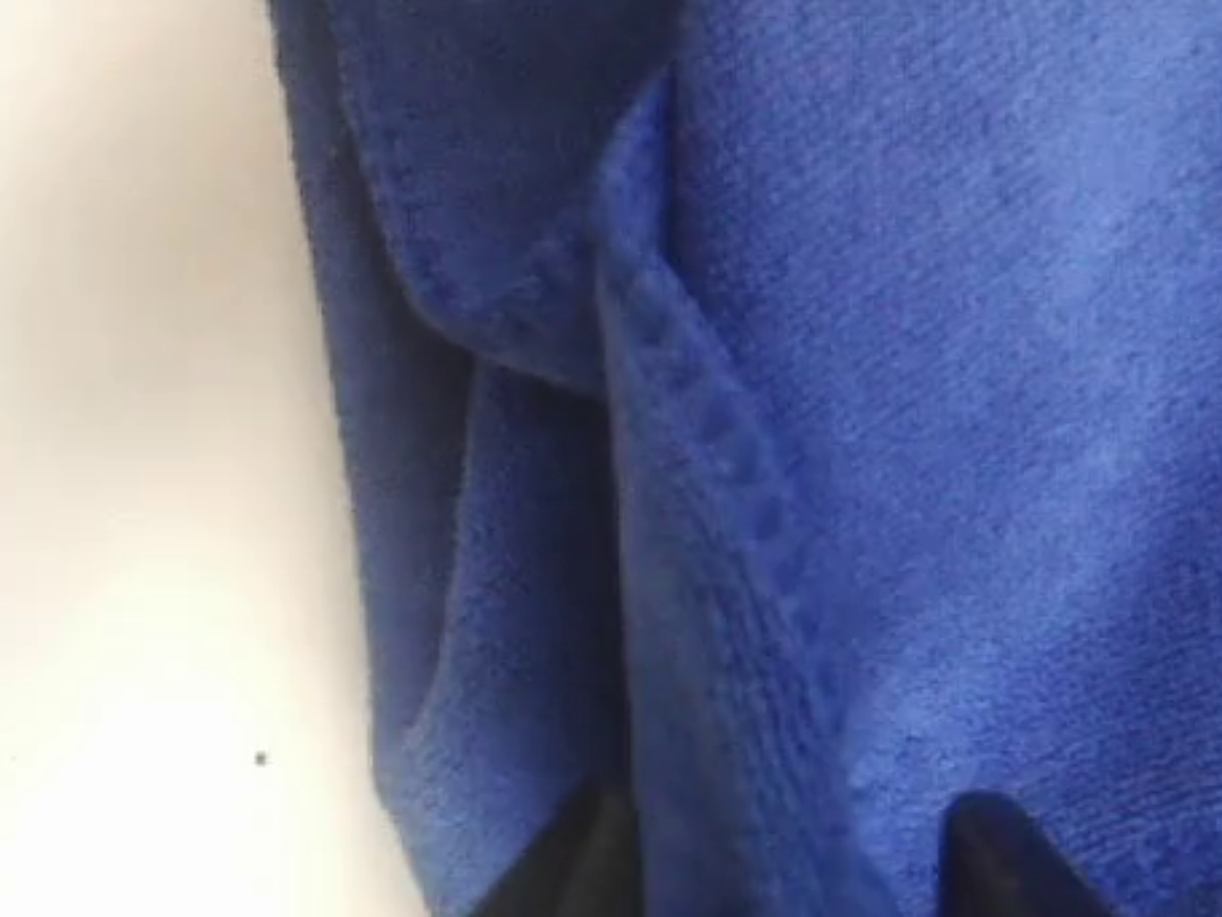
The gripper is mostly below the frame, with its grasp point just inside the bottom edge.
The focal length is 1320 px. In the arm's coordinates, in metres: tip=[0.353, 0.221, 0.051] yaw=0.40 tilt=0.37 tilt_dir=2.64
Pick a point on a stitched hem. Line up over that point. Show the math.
Stitched hem: at (708, 516)
Spot straight below the gripper: (779, 888)
Gap right in the picture: about -0.004 m
Gap up in the picture: about 0.035 m
Picture right, in the arm's axes = (cos(yaw), sin(yaw)) = (cos(0.40), sin(0.40)) = (0.921, 0.389)
Picture up, in the arm's axes = (-sin(yaw), cos(yaw)) = (-0.389, 0.921)
Move = gap right * picture right + gap up * picture up = -0.004 * (0.921, 0.389) + 0.035 * (-0.389, 0.921) = (-0.017, 0.031) m
Target = tip + move = (0.353, 0.221) + (-0.017, 0.031) = (0.336, 0.252) m
Distance to move = sqrt((-0.017)^2 + 0.031^2) = 0.035 m
Lined up already (within 0.02 m)? 0.035 >= 0.02, so no
